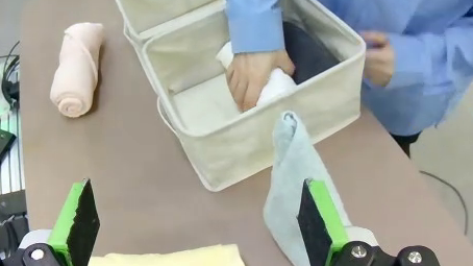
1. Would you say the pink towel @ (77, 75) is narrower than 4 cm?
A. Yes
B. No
B. No
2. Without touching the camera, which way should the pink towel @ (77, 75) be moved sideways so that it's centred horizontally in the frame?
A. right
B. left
A. right
